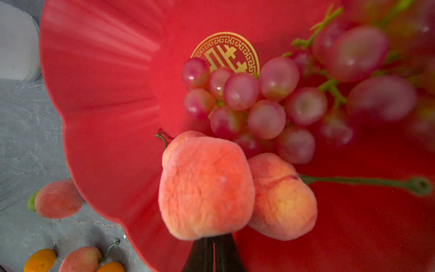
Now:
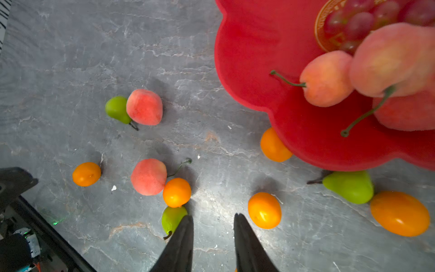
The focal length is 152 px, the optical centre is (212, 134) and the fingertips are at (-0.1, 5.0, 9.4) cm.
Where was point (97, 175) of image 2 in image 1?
[49, 263]
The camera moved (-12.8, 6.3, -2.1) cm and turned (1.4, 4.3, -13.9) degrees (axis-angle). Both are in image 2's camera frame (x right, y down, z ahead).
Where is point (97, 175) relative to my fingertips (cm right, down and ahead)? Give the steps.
Match in image 1: (49, 263)
Lens distortion: small
Corrected for the turn = (49, 263) rotated by (-1.4, -4.3, 13.9) degrees = (-13, 233)
Disparity in x = -13 - 97 = -110 px
Pixels from centre = -13 - 212 = -225 px
Depth = (focal length * move right - pixels from centre * move ahead) / disparity = (152 * (-12.8) - (-225) * (-2.1)) / (-110) = (-1945.6 - 472.5) / (-110) = -2418.1 / (-110) = 22.0 cm
Right of the camera: about -16.6 cm
Down from the camera: about 5.5 cm
From the fingertips = (right, down, depth) - fingertips = (-16.6, 5.5, 22.0) - (-0.1, 5.0, 9.4) = (-16.5, 0.5, 12.6) cm
Between the fingers? no
